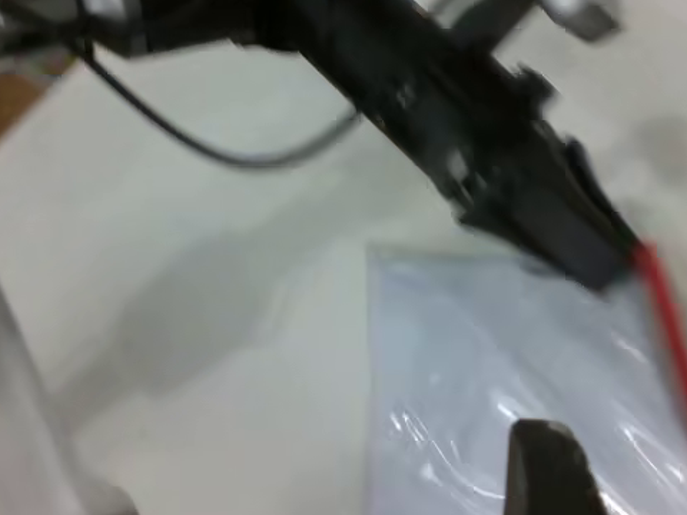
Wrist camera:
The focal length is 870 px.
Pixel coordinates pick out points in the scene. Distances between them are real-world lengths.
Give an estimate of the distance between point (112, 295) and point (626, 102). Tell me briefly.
The distance of point (112, 295) from point (626, 102) is about 41.0 centimetres.

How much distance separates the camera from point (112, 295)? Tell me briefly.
The camera sees point (112, 295) at a depth of 69.5 centimetres.

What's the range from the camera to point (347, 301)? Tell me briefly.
The range from the camera to point (347, 301) is 57.9 centimetres.

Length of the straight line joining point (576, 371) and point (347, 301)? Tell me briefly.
distance from point (576, 371) to point (347, 301) is roughly 16.1 centimetres

